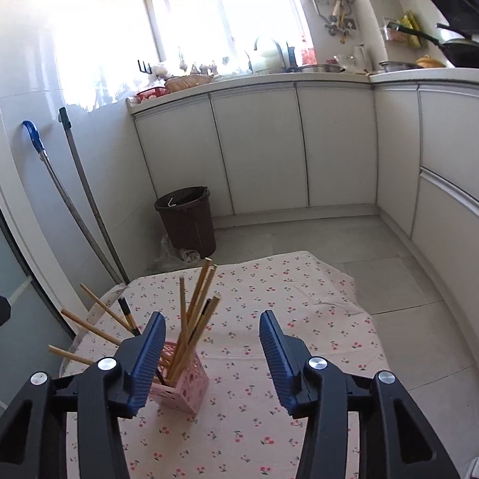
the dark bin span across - 21.7 centimeters
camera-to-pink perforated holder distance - 27.9 centimeters
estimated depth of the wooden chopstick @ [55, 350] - 21.7 centimeters
